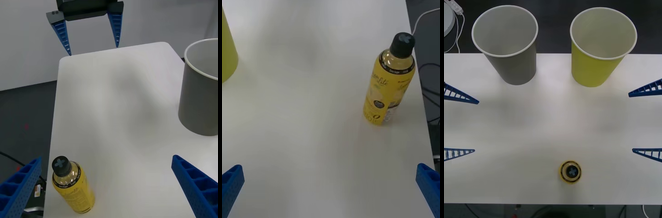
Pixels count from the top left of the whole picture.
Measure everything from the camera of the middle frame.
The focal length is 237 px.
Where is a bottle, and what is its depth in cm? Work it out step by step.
Pixel: (389, 81)
Endpoints: (373, 70), (407, 86)
Apparent size = √((407 - 373)² + (86 - 70)²) = 38 px
Physical size ≈ 5.8 cm
Distance = focal length × physical size / apparent size = 237 × 5.8 / 38 = 36.2 cm
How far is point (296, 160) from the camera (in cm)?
43.7
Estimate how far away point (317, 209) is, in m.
0.392
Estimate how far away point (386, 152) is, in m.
0.436
